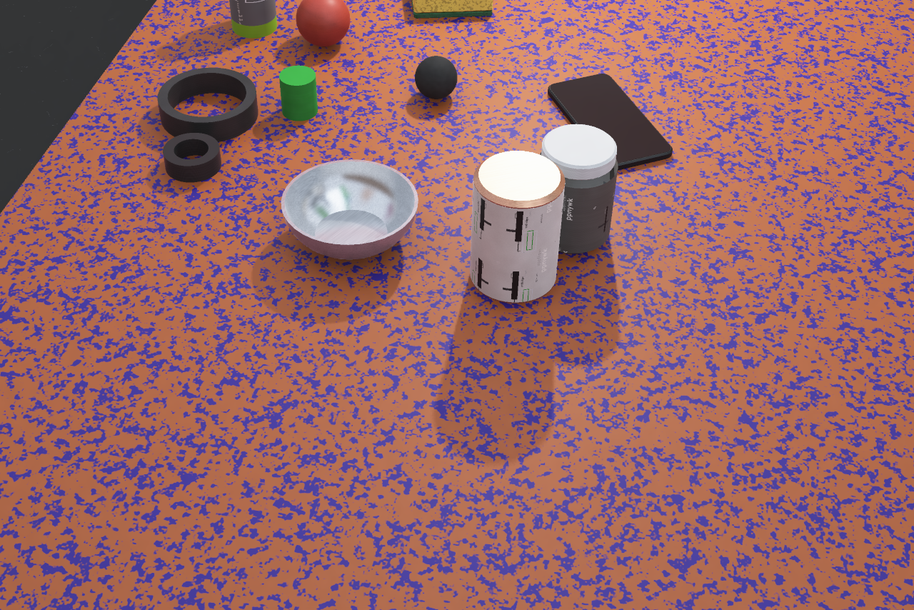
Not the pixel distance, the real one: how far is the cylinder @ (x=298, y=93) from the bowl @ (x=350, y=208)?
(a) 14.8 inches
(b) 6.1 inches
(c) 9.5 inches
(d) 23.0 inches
b
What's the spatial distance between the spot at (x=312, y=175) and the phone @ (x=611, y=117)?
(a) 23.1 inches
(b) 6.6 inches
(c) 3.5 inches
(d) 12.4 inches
d
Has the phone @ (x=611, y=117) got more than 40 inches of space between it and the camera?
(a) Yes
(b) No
a
